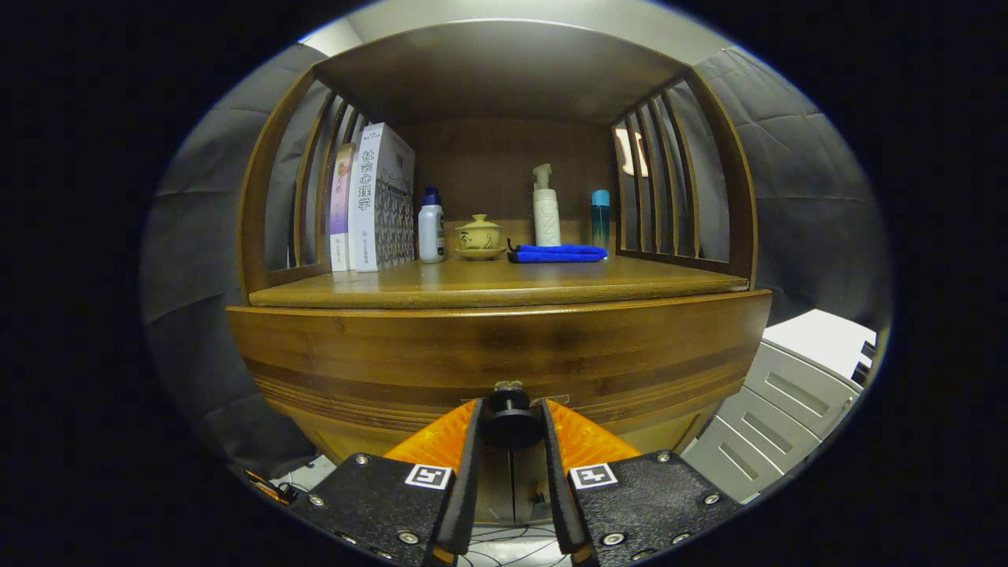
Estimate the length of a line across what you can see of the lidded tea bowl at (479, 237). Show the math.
Actual span ≈ 7.0 cm
Edges: (457, 237), (501, 237)
Apparent span = 501 − 457 = 44 px
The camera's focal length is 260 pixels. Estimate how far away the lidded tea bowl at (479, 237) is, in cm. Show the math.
Distance from the camera = focal length × actual span ÷ apparent span = 260 × 7.0 ÷ 44 = 41.4 cm
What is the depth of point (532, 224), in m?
0.509
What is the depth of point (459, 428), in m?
0.110
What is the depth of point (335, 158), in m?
0.282
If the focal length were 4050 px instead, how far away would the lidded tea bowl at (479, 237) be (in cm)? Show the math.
Distance from the camera = focal length × actual span ÷ apparent span = 4050 × 7.0 ÷ 44 = 644.3 cm
